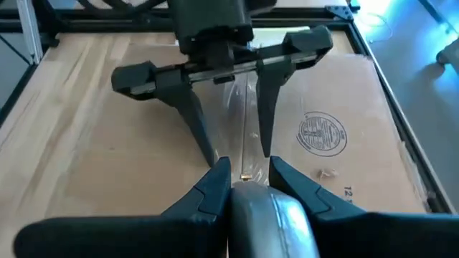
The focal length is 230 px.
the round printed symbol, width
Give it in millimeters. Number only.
86
